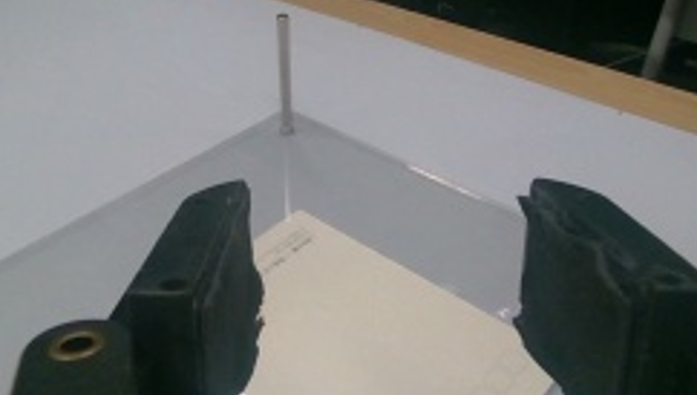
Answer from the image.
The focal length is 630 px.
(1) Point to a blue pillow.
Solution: no blue pillow in this image
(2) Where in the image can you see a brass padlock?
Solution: not in this picture
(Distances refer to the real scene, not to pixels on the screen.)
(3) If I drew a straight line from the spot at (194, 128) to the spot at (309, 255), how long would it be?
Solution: 125 millimetres
